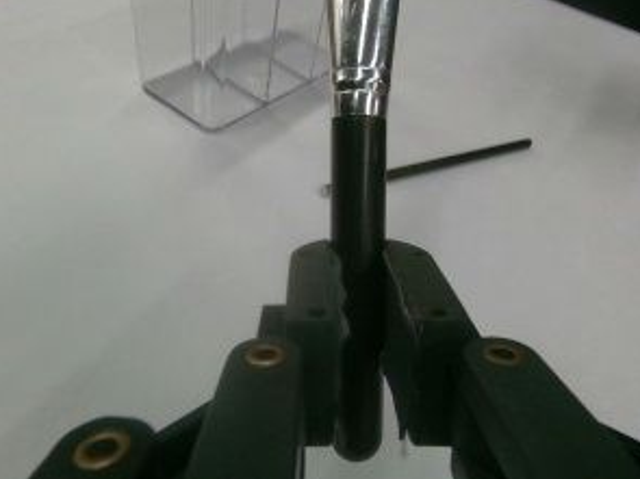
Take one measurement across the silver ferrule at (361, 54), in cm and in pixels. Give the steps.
True size ≈ 1.1 cm
Edges: (333, 54), (391, 54)
Size in the image = 391 - 333 = 58 px
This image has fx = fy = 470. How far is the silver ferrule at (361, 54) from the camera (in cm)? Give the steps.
Distance from the camera = focal length · true size / size in the image = 470 · 1.1 / 58 = 8.9 cm
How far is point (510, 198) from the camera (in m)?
0.256
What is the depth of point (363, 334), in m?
0.089
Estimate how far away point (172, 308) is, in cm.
17.6
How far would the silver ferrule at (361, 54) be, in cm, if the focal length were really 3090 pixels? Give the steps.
Distance from the camera = focal length · true size / size in the image = 3090 · 1.1 / 58 = 58.6 cm
